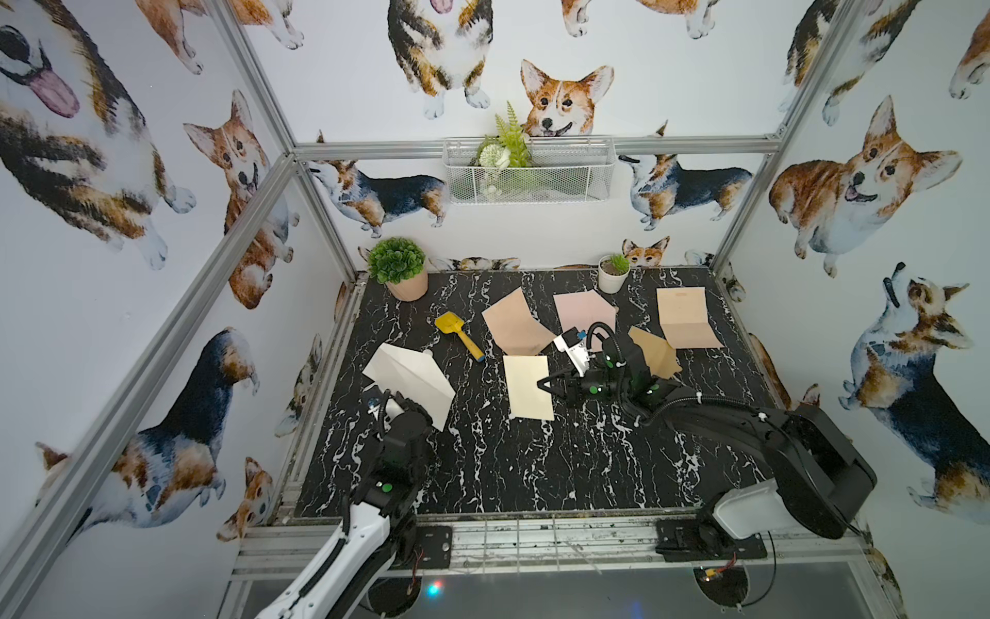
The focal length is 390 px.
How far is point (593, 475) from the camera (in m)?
0.842
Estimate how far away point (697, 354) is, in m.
1.038
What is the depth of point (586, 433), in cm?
90.2
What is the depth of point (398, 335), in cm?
109.0
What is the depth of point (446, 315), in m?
1.124
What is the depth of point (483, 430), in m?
0.911
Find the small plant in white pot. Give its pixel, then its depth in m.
(613, 269), 1.131 m
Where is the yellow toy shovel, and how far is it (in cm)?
(449, 322), 108.9 cm
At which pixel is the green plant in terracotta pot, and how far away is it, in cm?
(397, 263), 103.6 cm
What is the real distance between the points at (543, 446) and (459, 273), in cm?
62.1
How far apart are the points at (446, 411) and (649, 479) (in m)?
0.483
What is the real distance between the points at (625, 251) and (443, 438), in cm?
78.7
